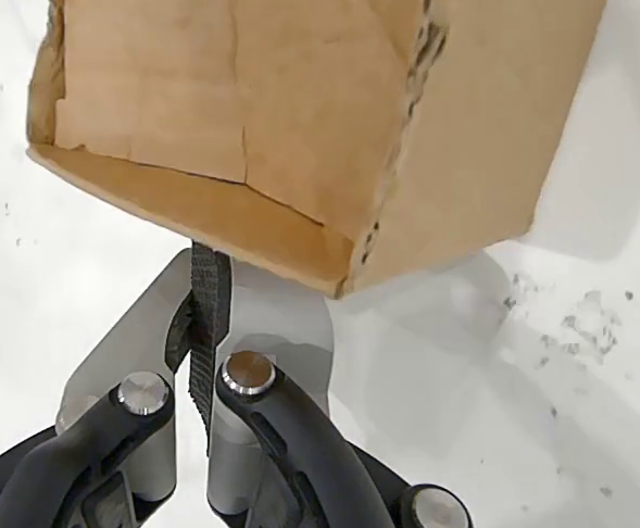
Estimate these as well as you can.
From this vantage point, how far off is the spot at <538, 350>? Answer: around 132 mm
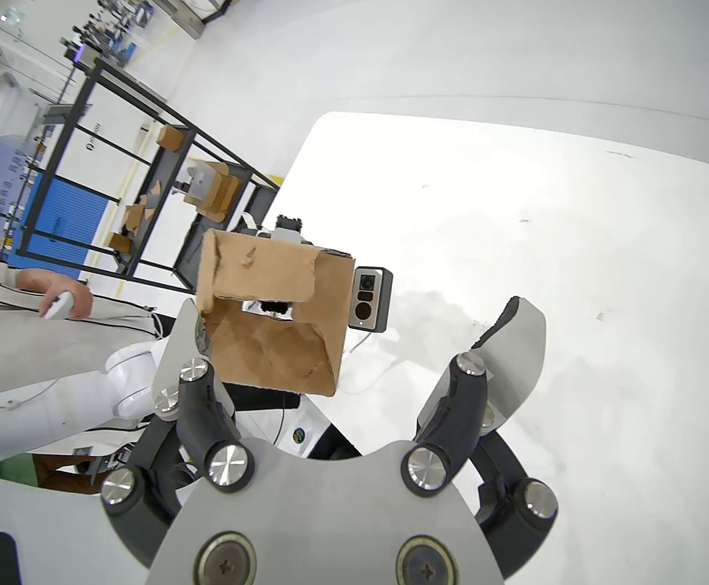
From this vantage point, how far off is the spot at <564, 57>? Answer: around 1027 mm
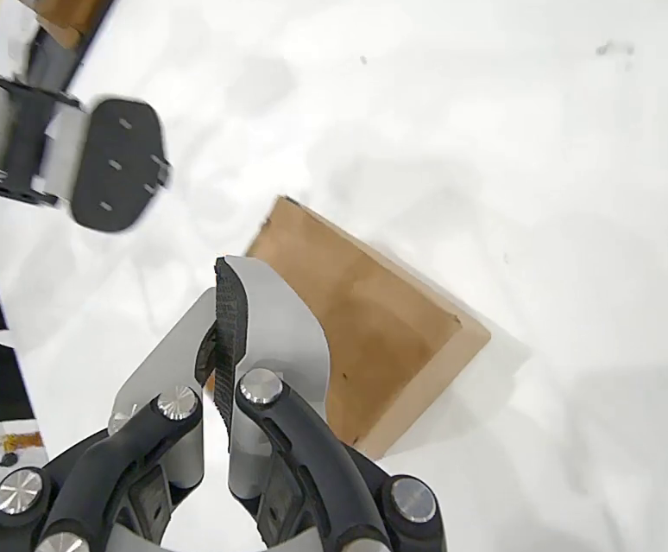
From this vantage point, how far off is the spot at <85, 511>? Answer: around 55 mm
